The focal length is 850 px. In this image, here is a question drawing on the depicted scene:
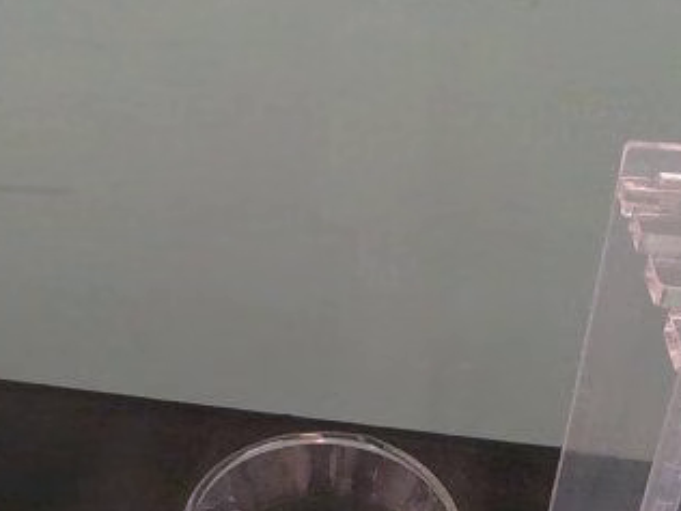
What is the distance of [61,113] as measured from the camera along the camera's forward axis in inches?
25.64

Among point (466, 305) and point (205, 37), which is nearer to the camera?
point (205, 37)

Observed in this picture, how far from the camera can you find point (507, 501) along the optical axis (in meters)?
0.361

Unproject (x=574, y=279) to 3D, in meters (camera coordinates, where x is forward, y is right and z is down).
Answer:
(0.659, 0.177, 0.018)

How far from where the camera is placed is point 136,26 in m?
0.607

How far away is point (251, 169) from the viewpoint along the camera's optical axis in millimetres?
653

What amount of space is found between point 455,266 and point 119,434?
0.350 m

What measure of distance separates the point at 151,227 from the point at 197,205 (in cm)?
4.7

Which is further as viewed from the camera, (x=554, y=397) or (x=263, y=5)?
(x=554, y=397)

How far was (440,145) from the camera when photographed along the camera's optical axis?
2.030ft

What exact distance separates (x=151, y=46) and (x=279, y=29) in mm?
97

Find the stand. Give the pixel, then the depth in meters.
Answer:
(626, 451), 0.262 meters

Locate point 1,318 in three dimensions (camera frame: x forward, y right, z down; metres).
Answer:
(0.763, -0.314, 0.058)

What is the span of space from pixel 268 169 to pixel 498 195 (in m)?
0.173

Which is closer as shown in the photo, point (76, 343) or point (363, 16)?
point (363, 16)

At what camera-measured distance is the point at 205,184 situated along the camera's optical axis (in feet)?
2.183

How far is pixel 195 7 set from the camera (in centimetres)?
59.4

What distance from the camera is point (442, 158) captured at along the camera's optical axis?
0.623 meters
